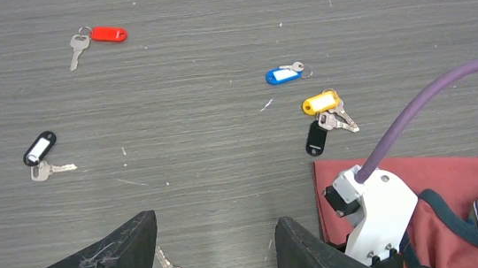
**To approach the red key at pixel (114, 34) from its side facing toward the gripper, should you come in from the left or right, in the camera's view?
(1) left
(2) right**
2

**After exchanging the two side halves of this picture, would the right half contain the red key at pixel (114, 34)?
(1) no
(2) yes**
2

